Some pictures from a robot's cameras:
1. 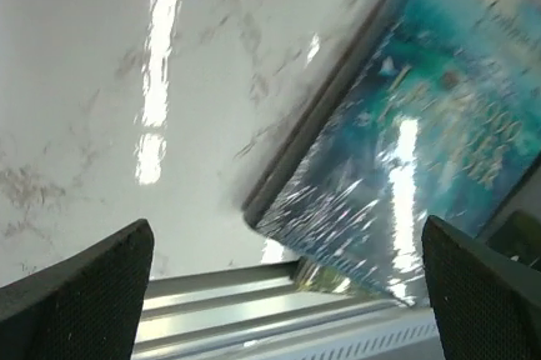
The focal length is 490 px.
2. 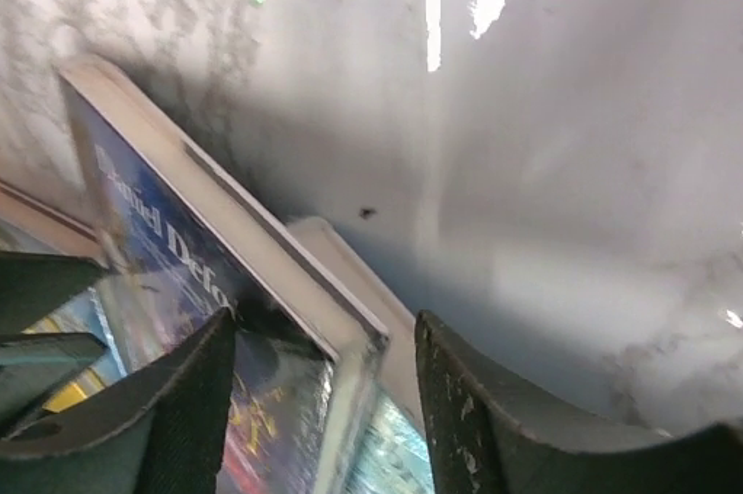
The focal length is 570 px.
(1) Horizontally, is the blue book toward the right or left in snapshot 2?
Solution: left
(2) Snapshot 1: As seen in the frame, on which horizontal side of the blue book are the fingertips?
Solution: left
